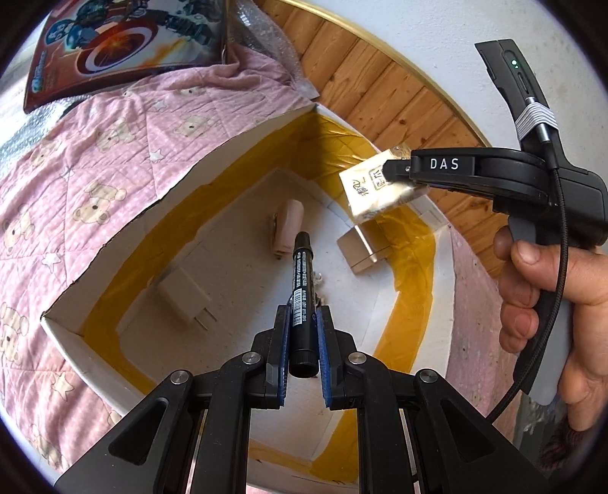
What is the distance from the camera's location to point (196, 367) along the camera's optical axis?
17.2 centimetres

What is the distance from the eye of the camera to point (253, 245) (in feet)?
0.827

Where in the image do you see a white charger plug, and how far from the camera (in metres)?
(186, 296), 0.181 metres

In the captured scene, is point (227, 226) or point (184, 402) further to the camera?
point (227, 226)

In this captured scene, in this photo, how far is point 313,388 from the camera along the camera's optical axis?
21.0cm

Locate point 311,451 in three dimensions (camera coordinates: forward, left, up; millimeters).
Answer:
(174, -11, -203)

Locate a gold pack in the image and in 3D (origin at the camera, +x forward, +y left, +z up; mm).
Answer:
(360, 250), at (282, -74, 2)

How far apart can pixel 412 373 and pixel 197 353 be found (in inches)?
7.31

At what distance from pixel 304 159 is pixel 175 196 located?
0.675 feet

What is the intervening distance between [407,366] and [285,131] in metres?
0.259

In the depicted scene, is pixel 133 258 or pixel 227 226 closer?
pixel 133 258

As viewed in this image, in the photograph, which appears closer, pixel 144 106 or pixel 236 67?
pixel 144 106

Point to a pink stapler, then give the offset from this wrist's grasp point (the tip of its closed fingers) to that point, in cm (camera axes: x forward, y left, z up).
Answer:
[286,227], offset (11.3, 1.4, 6.0)

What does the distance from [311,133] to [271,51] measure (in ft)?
1.207

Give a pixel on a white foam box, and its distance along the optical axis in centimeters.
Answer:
(128, 230), 9.2 centimeters

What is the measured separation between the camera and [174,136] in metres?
0.265

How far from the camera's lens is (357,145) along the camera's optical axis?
0.249 metres

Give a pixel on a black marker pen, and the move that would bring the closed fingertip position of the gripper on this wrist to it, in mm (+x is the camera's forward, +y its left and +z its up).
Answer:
(303, 288), offset (7, -2, 13)

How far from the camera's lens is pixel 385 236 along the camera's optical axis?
318 millimetres

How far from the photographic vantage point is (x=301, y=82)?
0.469m

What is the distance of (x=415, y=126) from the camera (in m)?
0.444

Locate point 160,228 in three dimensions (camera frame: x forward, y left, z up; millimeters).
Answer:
(135, 93, 15)
